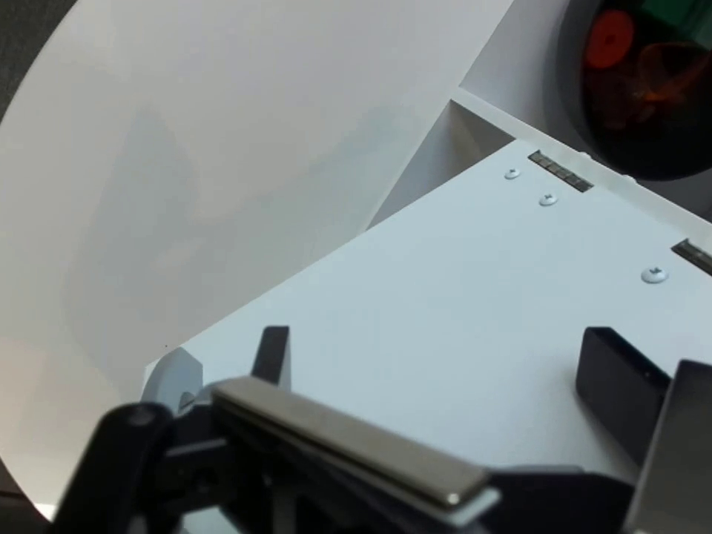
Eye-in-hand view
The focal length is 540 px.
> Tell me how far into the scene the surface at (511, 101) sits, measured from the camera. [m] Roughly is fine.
About 0.40 meters.
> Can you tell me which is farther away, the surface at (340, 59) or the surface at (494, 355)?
The surface at (340, 59).
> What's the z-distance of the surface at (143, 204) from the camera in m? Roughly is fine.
About 0.41 meters.
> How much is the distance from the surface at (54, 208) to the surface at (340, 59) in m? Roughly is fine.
About 0.24 meters.
